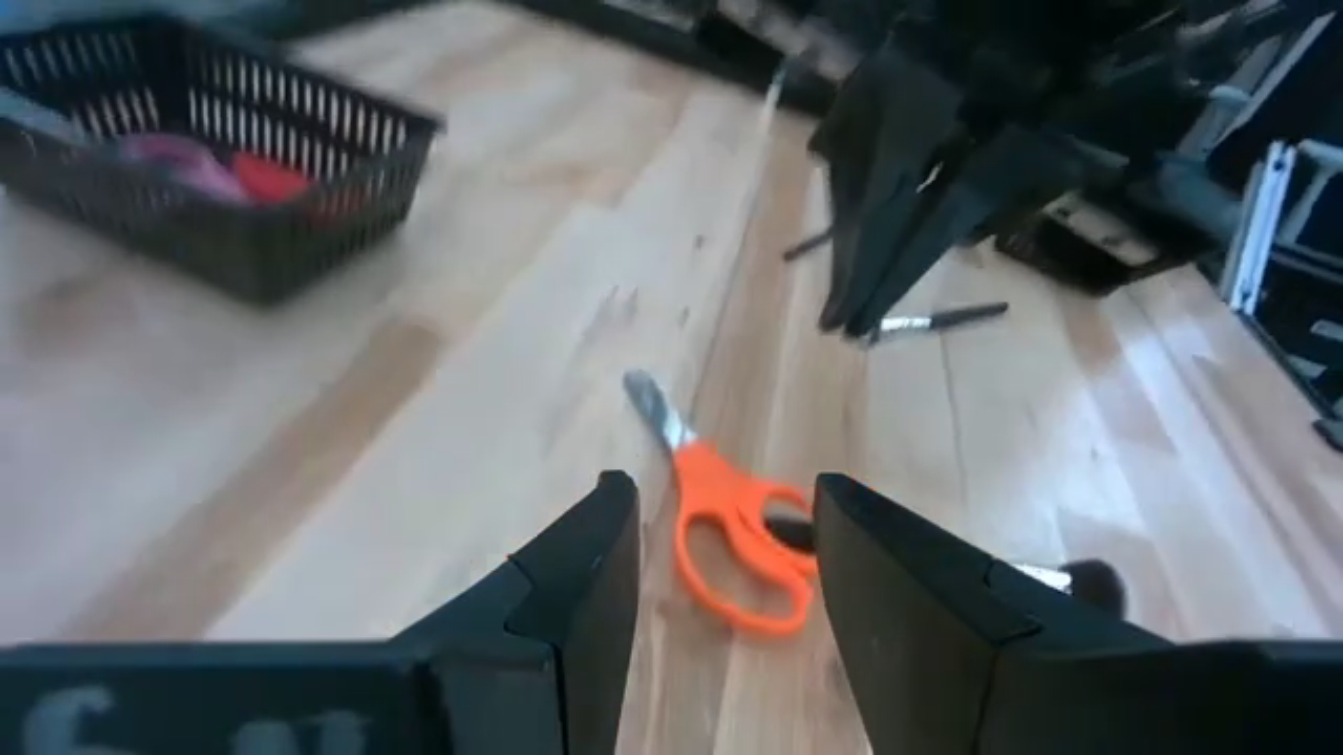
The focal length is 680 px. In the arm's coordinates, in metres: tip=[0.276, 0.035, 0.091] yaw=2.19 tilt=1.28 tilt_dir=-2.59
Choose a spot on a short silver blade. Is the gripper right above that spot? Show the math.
Short silver blade: pixel (655, 405)
Going straight down, the gripper lands: below the image
Offset right in the image ≈ 0.004 m
Offset up in the image ≈ 0.141 m
Image right, in the arm's axes = (cos(yaw), sin(yaw)) = (cos(2.19), sin(2.19)) = (-0.580, 0.814)
Image up, in the arm's axes = (-sin(yaw), cos(yaw)) = (-0.814, -0.580)
Move = offset right × image right + offset up × image up = 0.004 × (-0.580, 0.814) + 0.141 × (-0.814, -0.580) = (-0.117, -0.079) m
New position = tip + move = (0.276, 0.035) + (-0.117, -0.079) = (0.159, -0.044) m
Distance to move = √((-0.117)² + (-0.079)²) = 0.141 m
Lined up (within 0.02 m)? 0.141 ≥ 0.02, so no
